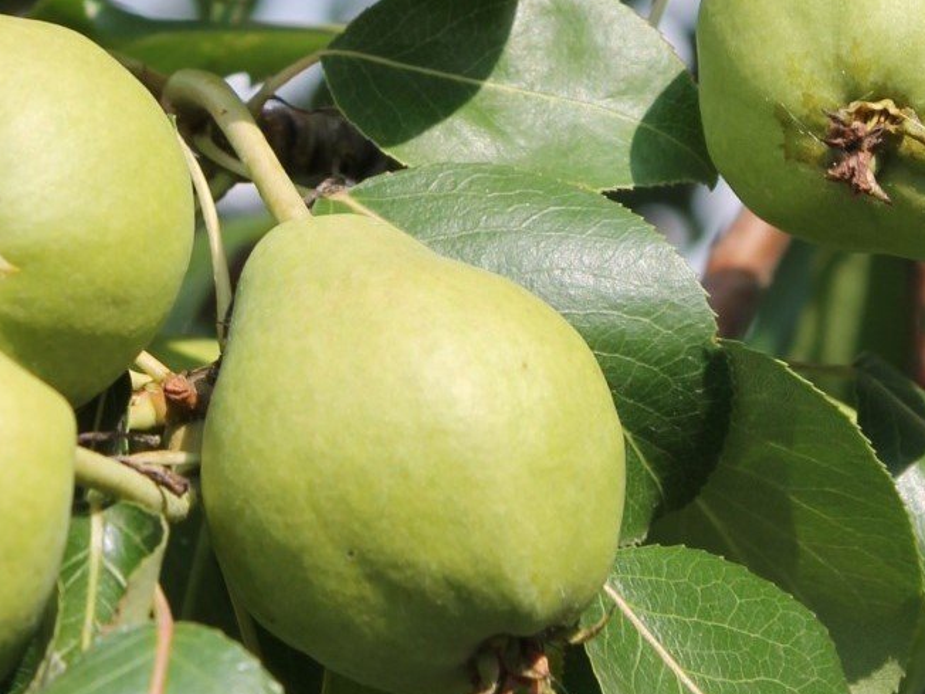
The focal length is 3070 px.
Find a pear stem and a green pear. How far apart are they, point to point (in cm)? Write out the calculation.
Pear stem: pixel (214, 243), depth ~ 45.0 cm
Green pear: pixel (409, 463), depth ~ 38.9 cm
Offset across the image ~ 4.0 cm
Depth offset = 45.0 - 38.9 = 6.1 cm
Total distance = sqrt(offset across the image**2 + depth offset**2) = sqrt(4.0**2 + 6.1**2) = 7.3 cm
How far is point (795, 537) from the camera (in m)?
0.472
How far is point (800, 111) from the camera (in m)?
0.441
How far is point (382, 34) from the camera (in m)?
0.502
